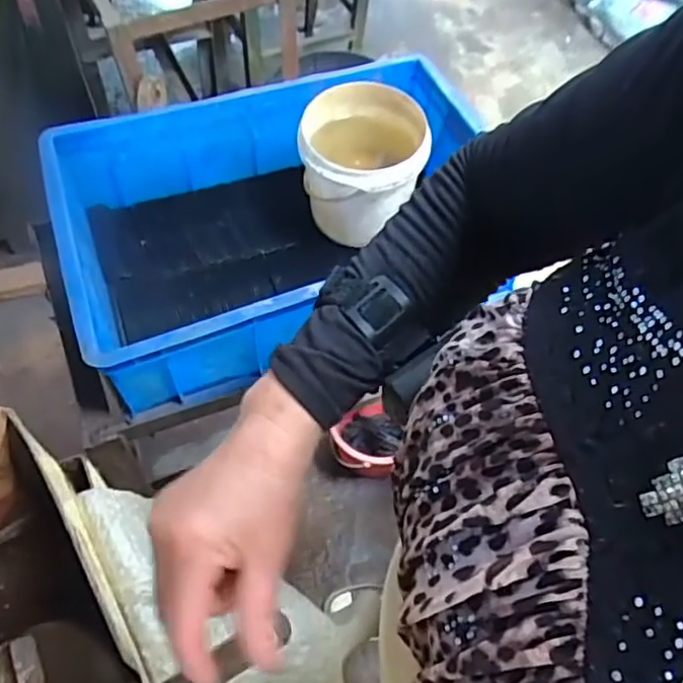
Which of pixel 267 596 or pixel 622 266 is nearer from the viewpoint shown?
pixel 622 266

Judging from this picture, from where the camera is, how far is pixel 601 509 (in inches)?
8.33

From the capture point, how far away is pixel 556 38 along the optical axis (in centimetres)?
243.0

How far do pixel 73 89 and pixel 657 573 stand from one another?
4.570 ft

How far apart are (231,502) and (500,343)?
158mm

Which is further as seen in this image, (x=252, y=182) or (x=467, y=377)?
(x=252, y=182)

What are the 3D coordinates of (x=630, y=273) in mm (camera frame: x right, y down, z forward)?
(113, -27, 241)

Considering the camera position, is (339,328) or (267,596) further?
(339,328)

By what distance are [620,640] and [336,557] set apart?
1.124 m

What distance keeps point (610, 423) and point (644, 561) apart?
48 mm

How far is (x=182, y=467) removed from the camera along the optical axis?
112.6 cm

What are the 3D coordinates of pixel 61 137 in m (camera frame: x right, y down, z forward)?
(-0.327, -0.238, 0.723)

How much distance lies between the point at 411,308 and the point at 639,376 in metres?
0.168

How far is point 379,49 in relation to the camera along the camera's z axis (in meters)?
2.287

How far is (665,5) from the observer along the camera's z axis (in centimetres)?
231.4

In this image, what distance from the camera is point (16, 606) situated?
0.558 metres

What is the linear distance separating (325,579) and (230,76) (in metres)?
1.787

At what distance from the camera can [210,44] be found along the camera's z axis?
1.921 m

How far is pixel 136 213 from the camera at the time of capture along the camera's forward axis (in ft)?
2.778

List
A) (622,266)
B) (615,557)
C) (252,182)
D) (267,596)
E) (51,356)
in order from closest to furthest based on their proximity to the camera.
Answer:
(615,557) → (622,266) → (267,596) → (252,182) → (51,356)

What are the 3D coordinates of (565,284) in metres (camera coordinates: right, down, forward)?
(0.100, -0.026, 0.277)

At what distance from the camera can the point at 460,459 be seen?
0.251 m

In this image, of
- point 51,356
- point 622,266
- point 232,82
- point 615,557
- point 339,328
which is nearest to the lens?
point 615,557
